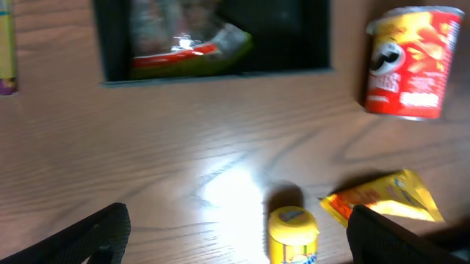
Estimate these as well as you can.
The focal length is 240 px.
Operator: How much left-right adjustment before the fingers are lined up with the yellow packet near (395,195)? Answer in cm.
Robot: 19.1 cm right to line up with the yellow packet near (395,195).
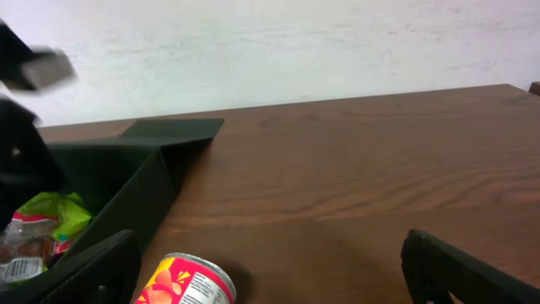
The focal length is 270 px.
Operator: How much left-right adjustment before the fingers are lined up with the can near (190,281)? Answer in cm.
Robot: 5.4 cm left to line up with the can near (190,281).
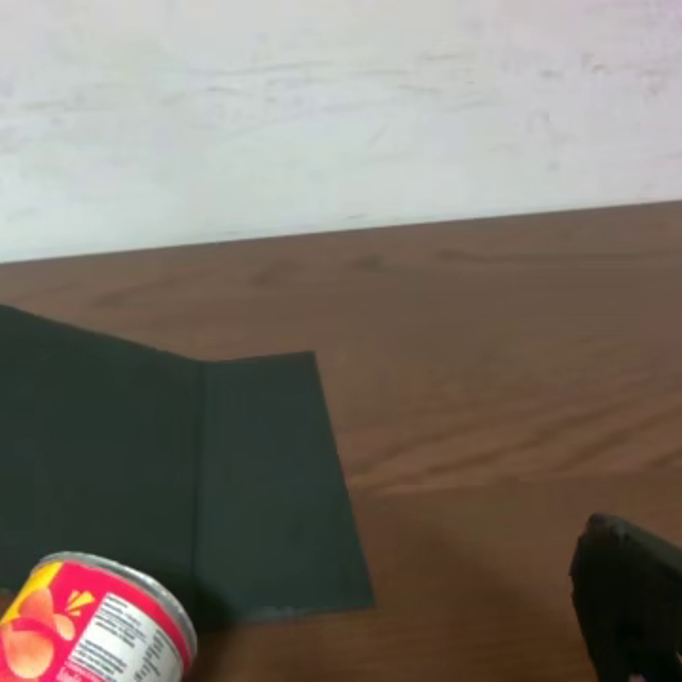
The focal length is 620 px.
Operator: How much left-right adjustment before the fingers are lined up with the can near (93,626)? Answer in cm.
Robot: 5.6 cm left to line up with the can near (93,626).
